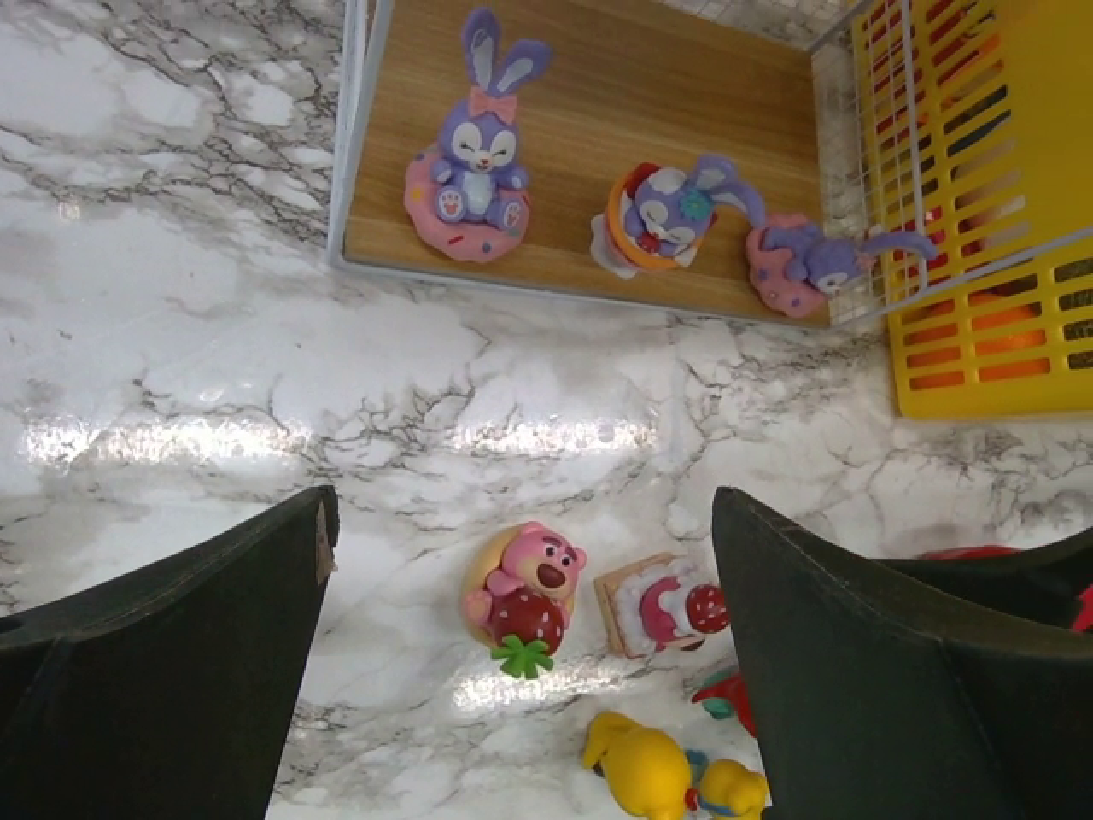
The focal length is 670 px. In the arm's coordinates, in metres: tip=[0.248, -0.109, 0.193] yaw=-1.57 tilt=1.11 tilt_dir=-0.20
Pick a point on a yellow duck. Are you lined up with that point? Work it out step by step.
Yellow duck: pixel (651, 776)
Going straight down, the gripper lands at: (394, 528)
Offset right in the picture ~ 0.108 m
Offset up in the picture ~ -0.107 m
Picture right, in the arm's axes = (cos(yaw), sin(yaw)) = (cos(-1.57), sin(-1.57)) = (0.001, -1.000)
Picture up, in the arm's axes = (-sin(yaw), cos(yaw)) = (1.000, 0.001)
Move = offset right * picture right + offset up * picture up = 0.108 * (0.001, -1.000) + (-0.107) * (1.000, 0.001) = (-0.107, -0.108) m
New position = tip + move = (0.248, -0.109) + (-0.107, -0.108) = (0.141, -0.217) m
Distance to move = sqrt((-0.107)**2 + (-0.108)**2) = 0.152 m
Lined up (within 0.02 m)? 0.152 >= 0.02, so no
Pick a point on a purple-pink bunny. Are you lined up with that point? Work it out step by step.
Purple-pink bunny: pixel (677, 200)
Going straight down, the gripper lands at: (394, 528)
Offset right in the picture ~ 0.101 m
Offset up in the picture ~ 0.140 m
Picture right, in the arm's axes = (cos(yaw), sin(yaw)) = (cos(-1.57), sin(-1.57)) = (0.001, -1.000)
Picture up, in the arm's axes = (-sin(yaw), cos(yaw)) = (1.000, 0.001)
Move = offset right * picture right + offset up * picture up = 0.101 * (0.001, -1.000) + 0.140 * (1.000, 0.001) = (0.140, -0.101) m
New position = tip + move = (0.248, -0.109) + (0.140, -0.101) = (0.388, -0.210) m
Distance to move = sqrt(0.140**2 + (-0.101)**2) = 0.173 m
Lined up (within 0.02 m)? 0.173 >= 0.02, so no
